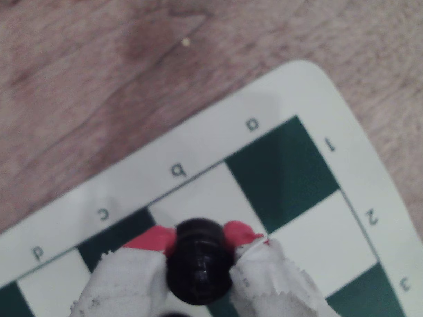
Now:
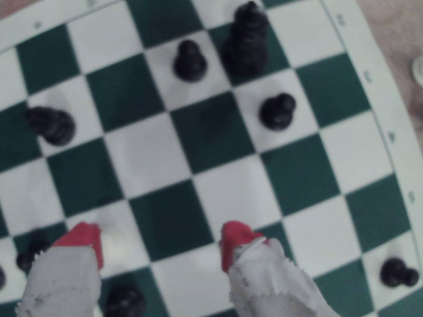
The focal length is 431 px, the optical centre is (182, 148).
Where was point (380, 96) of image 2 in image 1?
[420, 300]
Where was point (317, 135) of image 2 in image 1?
out of view
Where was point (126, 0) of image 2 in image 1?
[79, 248]
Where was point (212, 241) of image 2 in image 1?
out of view
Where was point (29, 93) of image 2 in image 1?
out of view
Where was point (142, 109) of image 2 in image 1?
out of view
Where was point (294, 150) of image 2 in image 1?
out of view
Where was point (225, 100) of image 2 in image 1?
out of view
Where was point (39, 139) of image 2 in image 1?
out of view
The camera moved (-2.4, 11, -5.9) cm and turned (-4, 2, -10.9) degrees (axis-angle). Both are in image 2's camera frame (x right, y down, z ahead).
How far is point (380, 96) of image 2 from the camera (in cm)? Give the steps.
Same point in image 1: (420, 300)
Lens distortion: too large to triangulate
Depth ≈ 22.5 cm
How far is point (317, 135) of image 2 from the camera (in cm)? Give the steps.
Same point in image 1: out of view, so can't triangulate
Depth ≈ 22.4 cm
